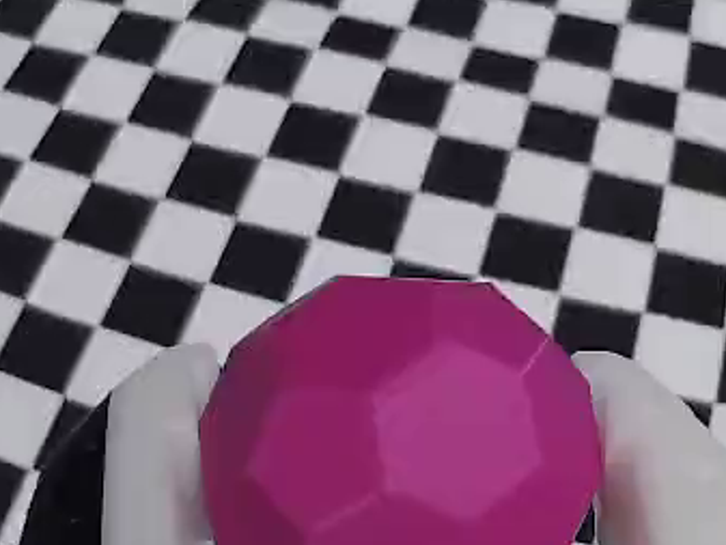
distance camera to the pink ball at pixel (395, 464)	9 centimeters
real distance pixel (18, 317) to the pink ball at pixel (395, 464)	20 centimeters
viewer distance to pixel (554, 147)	30 centimeters
